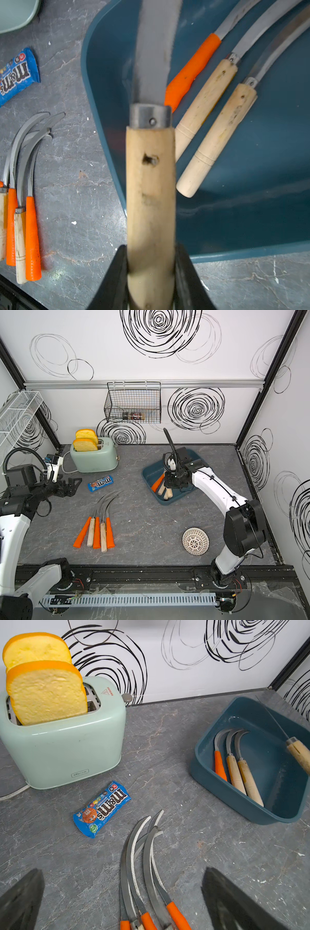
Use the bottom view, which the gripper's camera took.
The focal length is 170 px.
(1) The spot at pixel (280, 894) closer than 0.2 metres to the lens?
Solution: No
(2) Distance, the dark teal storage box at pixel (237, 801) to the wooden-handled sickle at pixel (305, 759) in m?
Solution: 0.131 metres
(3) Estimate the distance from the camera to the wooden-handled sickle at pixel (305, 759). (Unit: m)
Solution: 0.363 metres
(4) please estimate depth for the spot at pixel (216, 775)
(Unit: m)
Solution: 0.409 metres
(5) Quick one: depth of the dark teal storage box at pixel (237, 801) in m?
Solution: 0.423 metres
